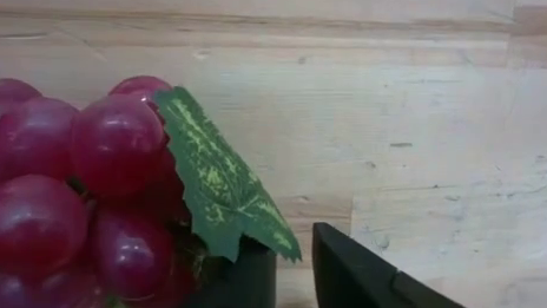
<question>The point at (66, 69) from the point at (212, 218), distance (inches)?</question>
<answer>2 inches</answer>
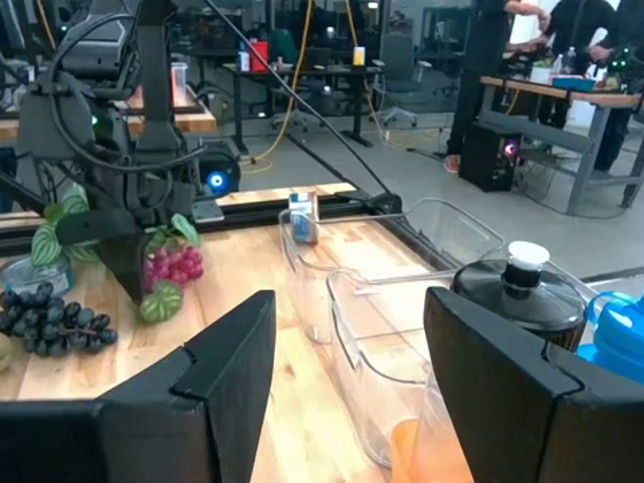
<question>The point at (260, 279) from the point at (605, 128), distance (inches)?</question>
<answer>139 inches</answer>
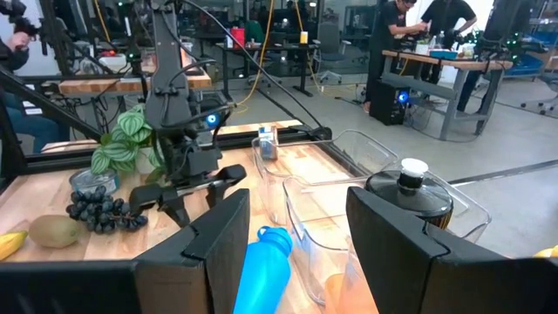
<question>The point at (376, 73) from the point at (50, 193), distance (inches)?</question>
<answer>142 inches</answer>
